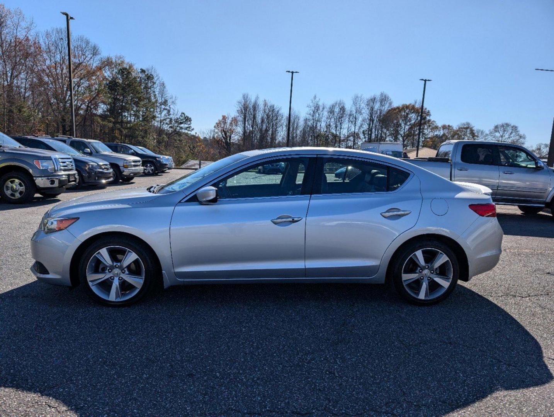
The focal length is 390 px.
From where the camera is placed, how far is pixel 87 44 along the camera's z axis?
46.6m

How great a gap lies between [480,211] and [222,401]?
3.12m

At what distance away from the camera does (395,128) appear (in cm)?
7631

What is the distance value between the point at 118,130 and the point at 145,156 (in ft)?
98.5

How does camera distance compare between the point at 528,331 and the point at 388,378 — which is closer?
the point at 388,378

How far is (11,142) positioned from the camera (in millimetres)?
10828

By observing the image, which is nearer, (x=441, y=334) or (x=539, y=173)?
(x=441, y=334)

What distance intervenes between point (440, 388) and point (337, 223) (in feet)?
5.39

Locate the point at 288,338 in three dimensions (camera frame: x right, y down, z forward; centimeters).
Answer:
(9, 108, 326)

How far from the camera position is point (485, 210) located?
4000 mm

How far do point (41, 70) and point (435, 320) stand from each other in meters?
50.5

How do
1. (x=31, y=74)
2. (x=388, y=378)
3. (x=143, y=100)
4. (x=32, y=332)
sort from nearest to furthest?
1. (x=388, y=378)
2. (x=32, y=332)
3. (x=31, y=74)
4. (x=143, y=100)

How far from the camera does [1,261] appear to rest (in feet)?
16.7

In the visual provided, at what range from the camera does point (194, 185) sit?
382cm

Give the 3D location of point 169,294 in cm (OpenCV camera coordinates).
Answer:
(-115, 92, 417)

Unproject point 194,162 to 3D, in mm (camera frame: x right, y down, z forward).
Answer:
(-8843, -4973, 41969)

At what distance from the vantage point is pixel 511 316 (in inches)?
151

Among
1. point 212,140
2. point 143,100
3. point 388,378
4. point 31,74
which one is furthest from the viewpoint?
point 212,140

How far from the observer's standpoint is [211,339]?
3199 mm

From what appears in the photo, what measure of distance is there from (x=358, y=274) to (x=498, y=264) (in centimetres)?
300

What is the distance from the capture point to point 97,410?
2283 mm

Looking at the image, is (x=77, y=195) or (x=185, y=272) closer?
(x=185, y=272)

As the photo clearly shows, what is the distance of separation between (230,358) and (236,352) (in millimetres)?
99
